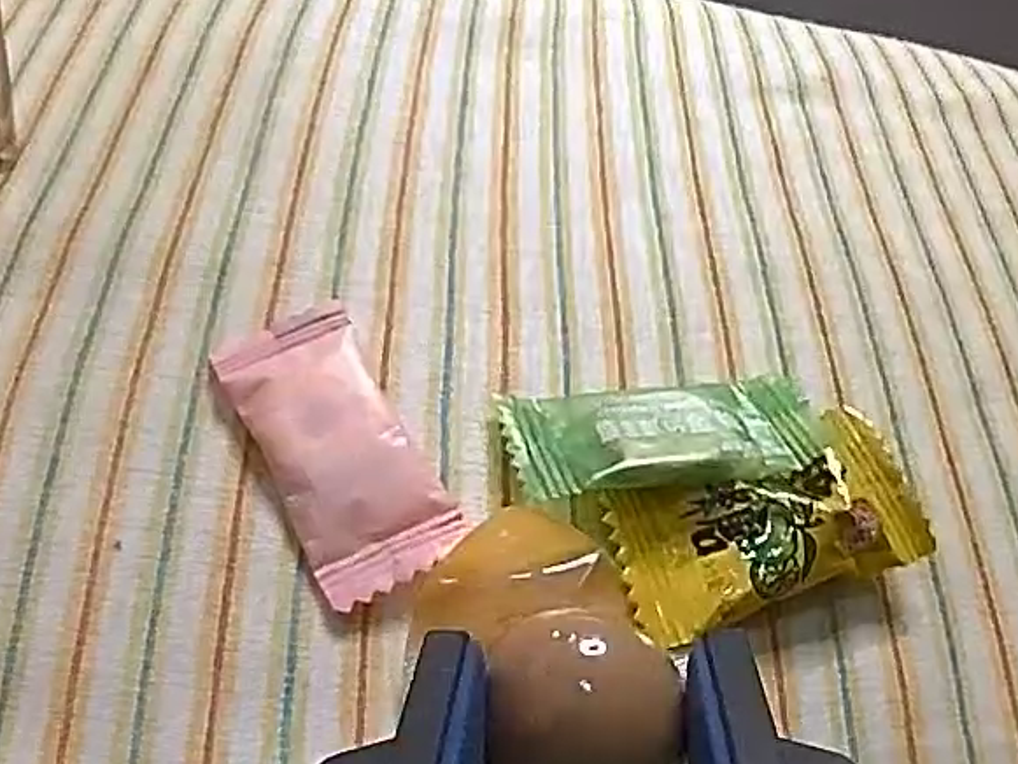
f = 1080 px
Input: If this photo is mirrored horizontally, which side of the green packet seen at (640, 435) will the pink sachet seen at (367, 507) be on, right or left?
Output: right
Input: If I stand where the camera is, which way do I move my hand to go from the yellow packet seen at (708, 554) to the pink sachet seen at (367, 507), left or right?
Output: left
Input: Which side edge of the image, right or left, would the yellow packet seen at (708, 554) reach first if pushed sideways along the shortest route out?
Output: right
